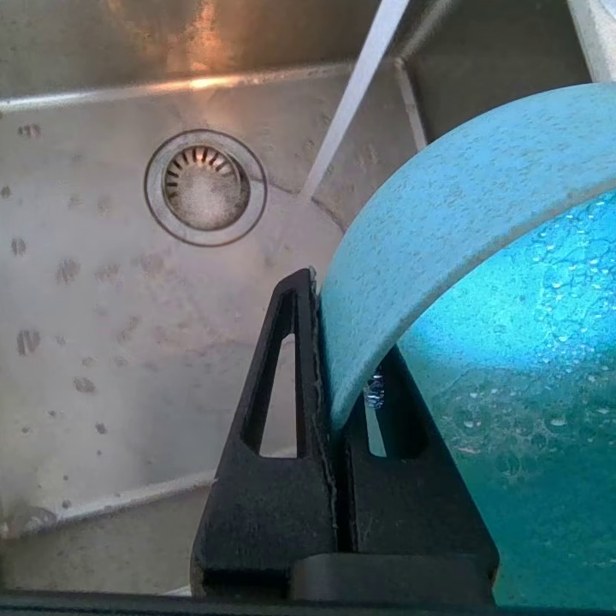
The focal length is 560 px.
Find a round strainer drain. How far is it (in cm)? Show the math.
Pixel: (206, 178)
Opposite edges: (145, 187), (265, 187)
Span in the image = 265 - 145 = 120 px
Actual span ~ 11.2 cm
Distance from the camera = focal length * actual span / span in the image = 560 * 11.2 / 120 = 52.3 cm
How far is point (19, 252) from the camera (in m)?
0.475
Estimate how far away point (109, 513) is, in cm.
45.9
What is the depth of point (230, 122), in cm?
53.4
